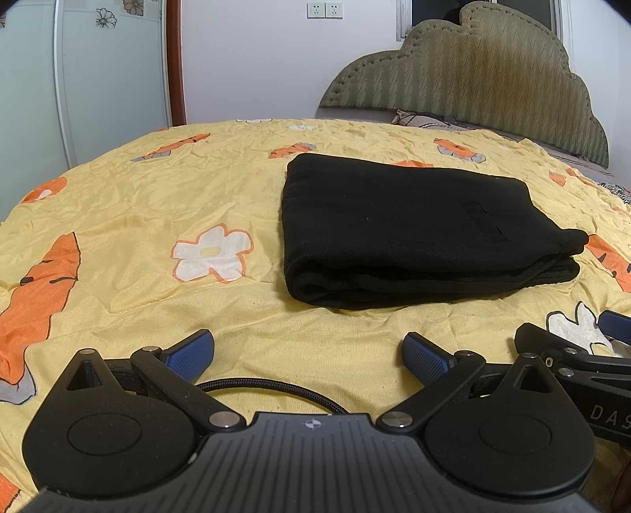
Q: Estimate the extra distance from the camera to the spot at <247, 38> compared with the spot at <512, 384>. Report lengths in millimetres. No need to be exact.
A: 1023
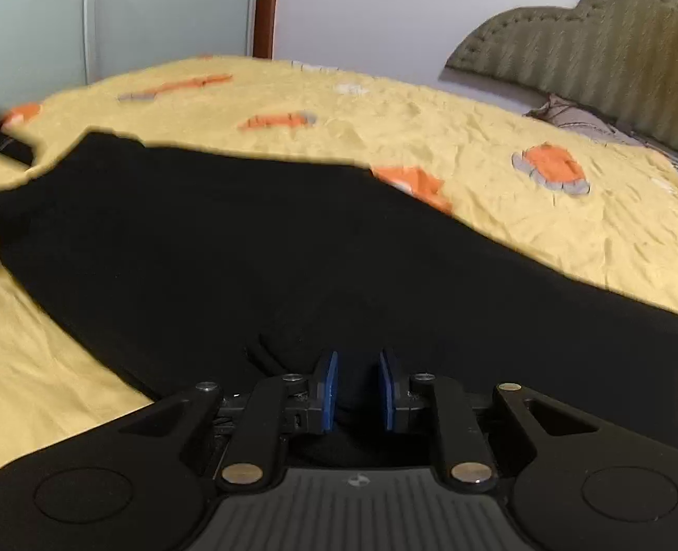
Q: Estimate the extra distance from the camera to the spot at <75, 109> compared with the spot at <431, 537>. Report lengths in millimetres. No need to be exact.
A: 391
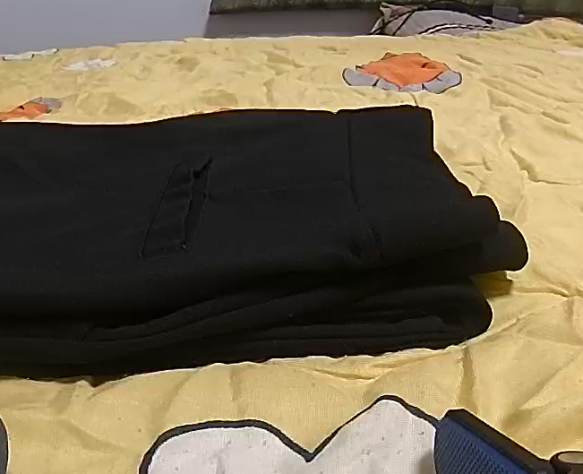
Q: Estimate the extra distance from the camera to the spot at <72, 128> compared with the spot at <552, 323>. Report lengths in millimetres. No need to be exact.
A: 129
